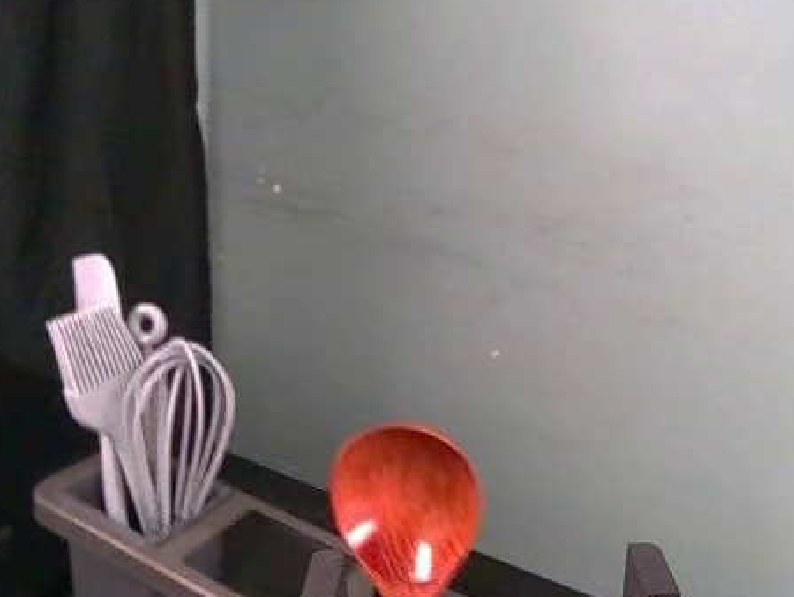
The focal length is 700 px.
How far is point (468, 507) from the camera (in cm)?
27.6
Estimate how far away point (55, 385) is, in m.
0.707
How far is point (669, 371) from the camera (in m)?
0.754
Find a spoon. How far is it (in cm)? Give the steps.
Position in the image: (406, 509)
Edge pixels: (363, 569), (483, 516)
Span in pixels = √((483 − 363)² + (569 − 516)²) = 131 px
Actual span ≈ 5.2 cm
Depth = focal length × actual span / span in pixels = 700 × 5.2 / 131 = 27.8 cm
